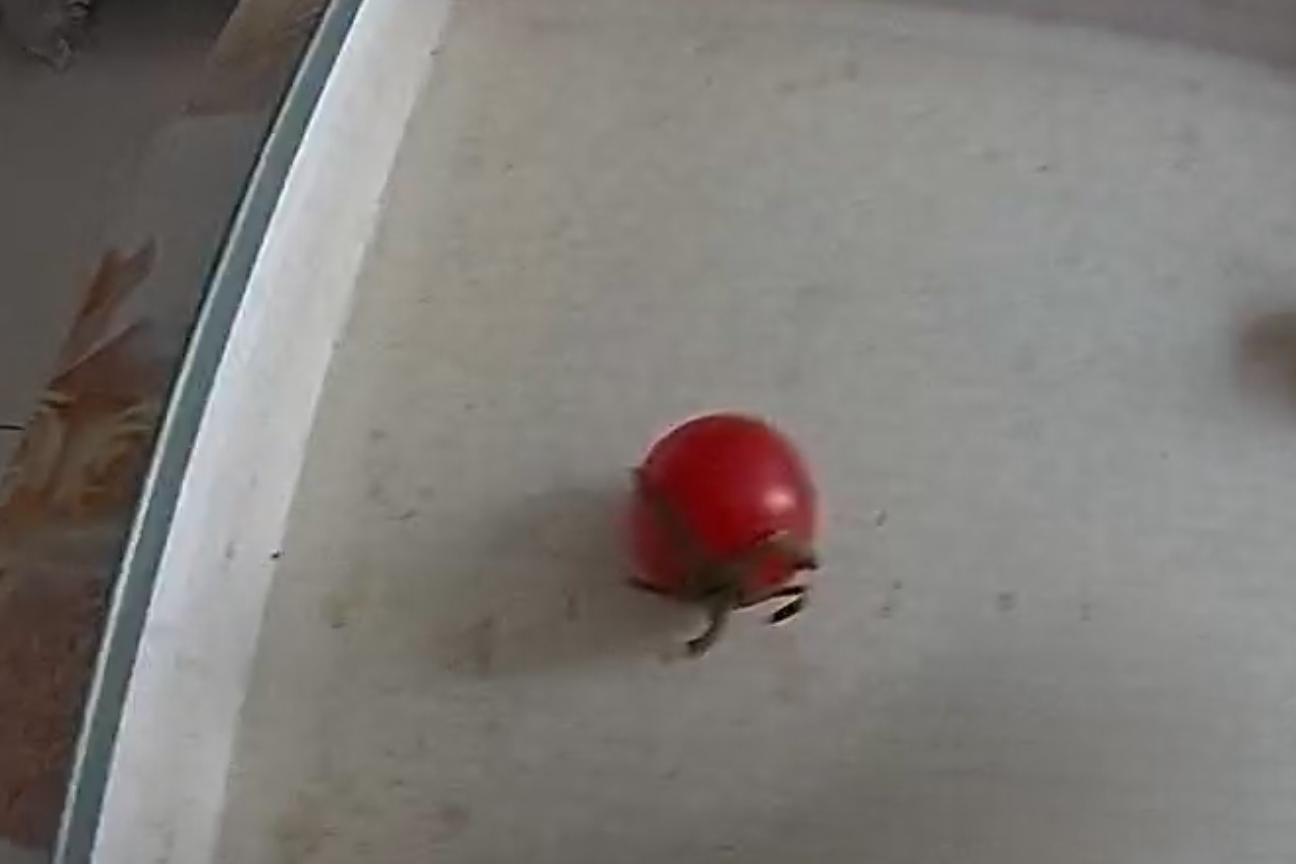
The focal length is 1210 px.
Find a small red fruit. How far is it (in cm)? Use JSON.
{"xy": [727, 505], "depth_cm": 13.4}
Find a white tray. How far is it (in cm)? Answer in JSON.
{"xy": [1000, 177], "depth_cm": 17.7}
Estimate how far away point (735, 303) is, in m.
0.168
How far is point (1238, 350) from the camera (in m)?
0.166
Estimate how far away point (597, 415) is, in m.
0.161
